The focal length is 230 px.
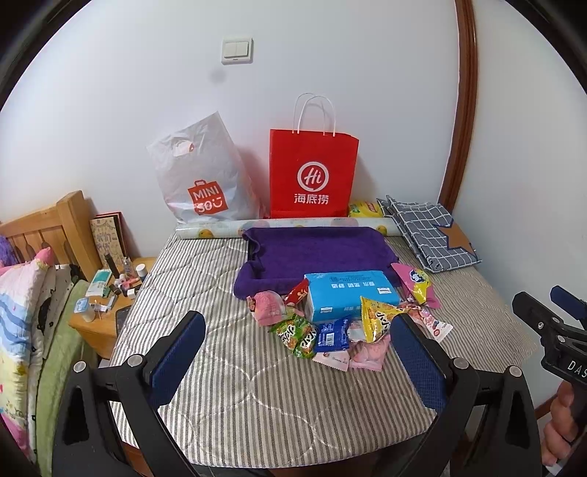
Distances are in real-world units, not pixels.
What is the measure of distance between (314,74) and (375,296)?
0.61m

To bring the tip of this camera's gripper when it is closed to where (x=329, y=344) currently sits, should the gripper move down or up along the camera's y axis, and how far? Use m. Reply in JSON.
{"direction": "down", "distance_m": 0.101}

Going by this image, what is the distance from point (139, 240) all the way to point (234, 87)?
0.66 metres

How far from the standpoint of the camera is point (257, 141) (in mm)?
614

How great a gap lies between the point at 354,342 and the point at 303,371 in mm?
86

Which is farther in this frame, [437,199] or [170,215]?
[437,199]

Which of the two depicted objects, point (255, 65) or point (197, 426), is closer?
point (197, 426)

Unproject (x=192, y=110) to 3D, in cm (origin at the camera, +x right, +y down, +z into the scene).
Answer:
(-31.4, -41.2, 52.4)

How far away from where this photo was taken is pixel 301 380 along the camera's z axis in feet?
0.93

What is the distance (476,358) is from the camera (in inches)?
11.63

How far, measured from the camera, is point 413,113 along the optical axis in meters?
0.60

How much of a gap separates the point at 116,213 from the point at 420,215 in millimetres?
1108

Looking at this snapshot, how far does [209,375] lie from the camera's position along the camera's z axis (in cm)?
27.4

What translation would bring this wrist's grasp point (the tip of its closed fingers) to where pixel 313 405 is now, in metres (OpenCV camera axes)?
(0.020, 0.173, 0.121)

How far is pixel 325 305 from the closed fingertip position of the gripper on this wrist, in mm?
218

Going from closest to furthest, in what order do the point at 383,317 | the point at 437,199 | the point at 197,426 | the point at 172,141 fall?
the point at 197,426
the point at 383,317
the point at 172,141
the point at 437,199

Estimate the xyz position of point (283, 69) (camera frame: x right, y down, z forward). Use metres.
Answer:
(-0.042, -0.518, 0.495)

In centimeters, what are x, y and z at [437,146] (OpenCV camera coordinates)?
(52.5, -39.0, 67.3)

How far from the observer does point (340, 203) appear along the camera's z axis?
0.64 m

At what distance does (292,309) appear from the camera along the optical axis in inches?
14.00

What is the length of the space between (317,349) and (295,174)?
44.4cm

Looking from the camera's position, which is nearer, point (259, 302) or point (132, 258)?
point (259, 302)

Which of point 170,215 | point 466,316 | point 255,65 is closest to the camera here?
point 466,316

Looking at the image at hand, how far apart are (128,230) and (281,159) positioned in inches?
25.89

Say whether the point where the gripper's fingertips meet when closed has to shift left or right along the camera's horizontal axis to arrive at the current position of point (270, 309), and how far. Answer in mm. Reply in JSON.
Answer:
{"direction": "left", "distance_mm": 41}

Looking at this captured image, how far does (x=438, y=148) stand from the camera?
2.218ft

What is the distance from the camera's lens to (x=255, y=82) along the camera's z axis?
509 mm
